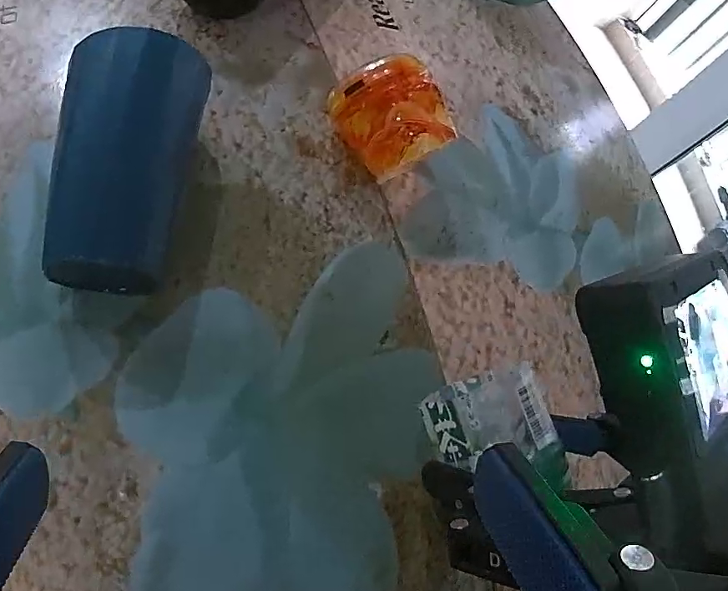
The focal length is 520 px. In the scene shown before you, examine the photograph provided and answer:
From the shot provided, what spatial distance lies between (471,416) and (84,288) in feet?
0.635

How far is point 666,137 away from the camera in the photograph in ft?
2.383

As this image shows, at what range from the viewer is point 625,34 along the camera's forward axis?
2153 mm

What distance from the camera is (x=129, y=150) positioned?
0.648ft

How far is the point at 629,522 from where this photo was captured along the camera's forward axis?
0.497 feet

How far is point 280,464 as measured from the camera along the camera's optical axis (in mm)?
243

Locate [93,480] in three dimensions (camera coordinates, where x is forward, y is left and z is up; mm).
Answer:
(204, 123, -88)

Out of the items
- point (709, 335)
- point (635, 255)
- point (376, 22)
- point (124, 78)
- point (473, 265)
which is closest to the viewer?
point (709, 335)

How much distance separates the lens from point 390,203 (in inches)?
12.49

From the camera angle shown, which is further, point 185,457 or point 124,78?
point 185,457

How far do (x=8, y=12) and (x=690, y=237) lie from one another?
237.7cm

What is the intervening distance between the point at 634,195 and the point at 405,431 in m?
0.338

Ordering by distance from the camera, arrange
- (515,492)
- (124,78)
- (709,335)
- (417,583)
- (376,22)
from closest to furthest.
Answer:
(515,492)
(709,335)
(124,78)
(417,583)
(376,22)

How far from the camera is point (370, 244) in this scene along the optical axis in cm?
30.2

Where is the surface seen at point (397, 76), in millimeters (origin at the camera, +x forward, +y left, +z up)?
(265, -22, 120)

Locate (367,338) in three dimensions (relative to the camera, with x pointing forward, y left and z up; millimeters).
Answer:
(282, -2, -24)

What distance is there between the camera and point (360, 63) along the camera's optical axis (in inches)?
13.74

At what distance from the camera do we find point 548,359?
0.331 metres

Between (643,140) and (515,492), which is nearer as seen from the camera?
(515,492)

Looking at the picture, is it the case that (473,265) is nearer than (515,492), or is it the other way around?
(515,492)

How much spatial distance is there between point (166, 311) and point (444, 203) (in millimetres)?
191

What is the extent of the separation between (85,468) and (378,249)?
0.660 ft

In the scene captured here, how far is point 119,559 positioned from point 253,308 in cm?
14.5
